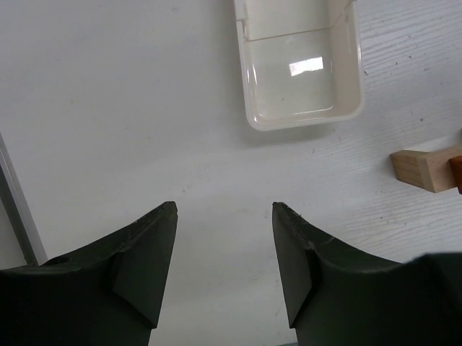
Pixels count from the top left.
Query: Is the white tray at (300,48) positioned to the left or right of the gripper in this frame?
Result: Right
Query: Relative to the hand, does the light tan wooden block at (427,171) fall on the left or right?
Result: Right
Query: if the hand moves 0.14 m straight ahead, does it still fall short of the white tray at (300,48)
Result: Yep
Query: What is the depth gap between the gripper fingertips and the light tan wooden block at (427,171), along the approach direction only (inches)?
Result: ~2.4 in
